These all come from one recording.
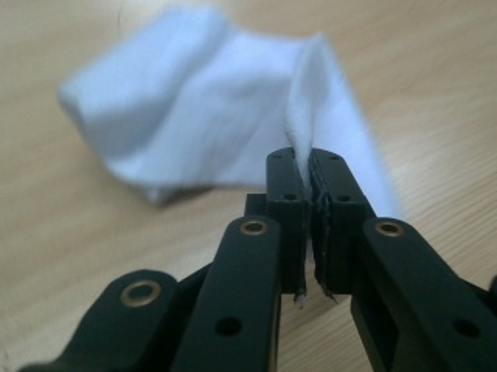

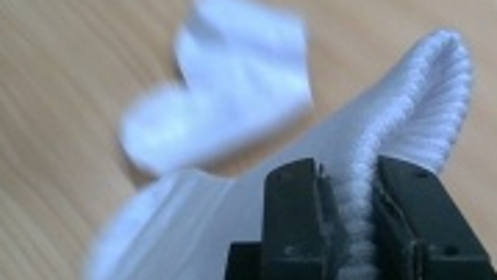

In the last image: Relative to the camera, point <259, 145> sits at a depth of 38.6 centimetres.
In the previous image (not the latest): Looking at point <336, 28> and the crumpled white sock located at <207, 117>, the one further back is point <336, 28>.
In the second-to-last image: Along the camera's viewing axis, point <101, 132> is 13.4 centimetres out.
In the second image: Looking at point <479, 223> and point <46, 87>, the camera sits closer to point <479, 223>.
